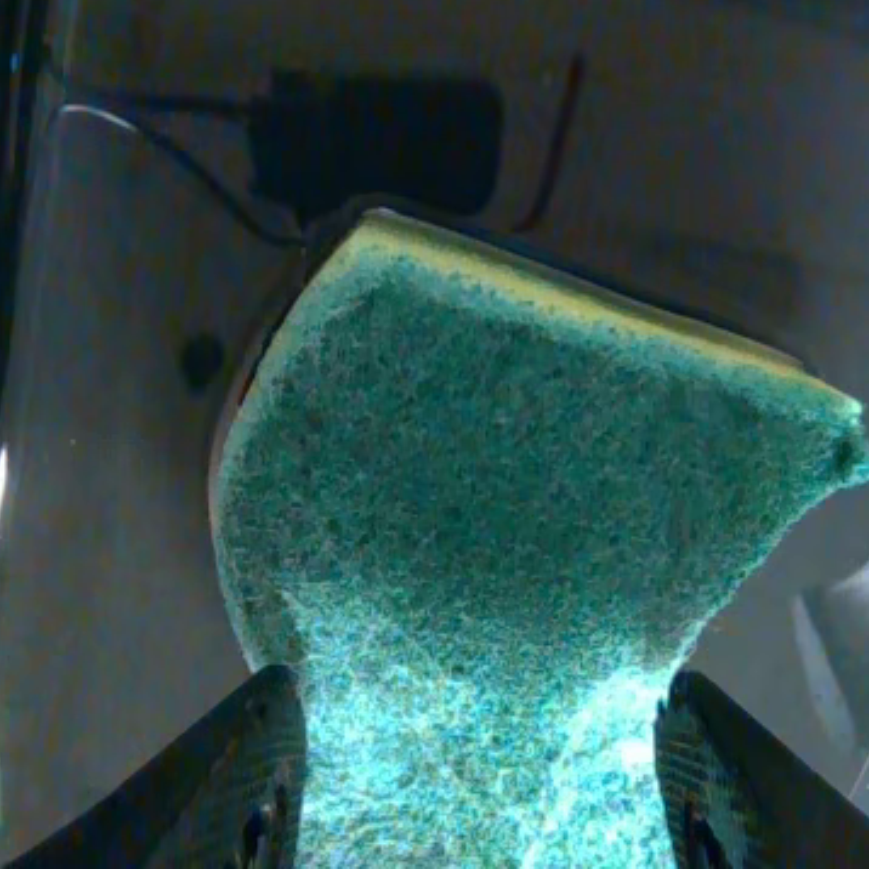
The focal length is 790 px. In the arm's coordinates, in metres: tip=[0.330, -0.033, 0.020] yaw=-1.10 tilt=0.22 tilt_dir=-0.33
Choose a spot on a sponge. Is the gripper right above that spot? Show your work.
Sponge: pixel (525, 530)
Spot straight below the gripper: (473, 709)
Gap right in the image ≈ 0.006 m
Gap up in the image ≈ 0.024 m
Image right, in the arm's axes = (cos(yaw), sin(yaw)) = (cos(-1.10), sin(-1.10)) = (0.454, -0.891)
Image up, in the arm's axes = (-sin(yaw), cos(yaw)) = (0.891, 0.454)
Move = gap right × image right + gap up × image up = 0.006 × (0.454, -0.891) + 0.024 × (0.891, 0.454) = (0.024, 0.006) m
Target = tip + move = (0.330, -0.033) + (0.024, 0.006) = (0.354, -0.027) m
Distance to move = √(0.024² + 0.006²) = 0.025 m
Lined up (within 0.02 m)? 0.025 ≥ 0.02, so no
